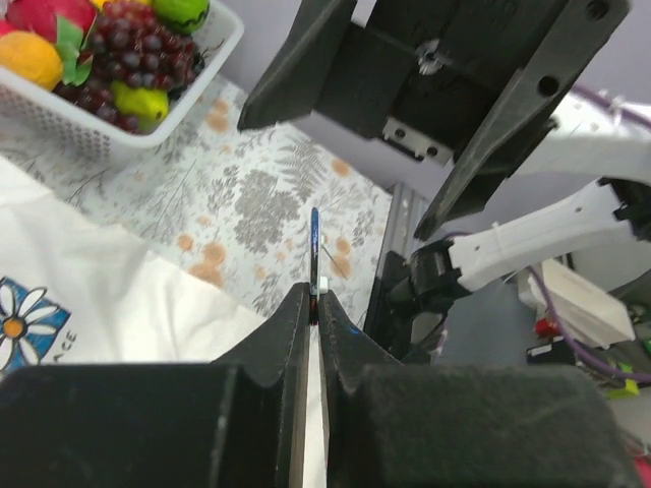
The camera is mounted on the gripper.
Which would the camera see as farther away: the surface at (601, 76) or the surface at (292, 44)?
A) the surface at (292, 44) B) the surface at (601, 76)
B
The surface at (628, 161) is how far from the camera?
A) 341 mm B) 492 mm
A
Tell me if the surface at (73, 277) is farther away than the surface at (345, 192).
A) Yes B) No
B
Looking at this photo, is the surface at (295, 200) or the surface at (251, 349) farther from where the picture was taken?
A) the surface at (251, 349) B) the surface at (295, 200)
B
Measure how far the surface at (73, 277) and the surface at (251, 349) are from each other.
A) 1398 mm B) 389 mm C) 738 mm D) 205 mm
B
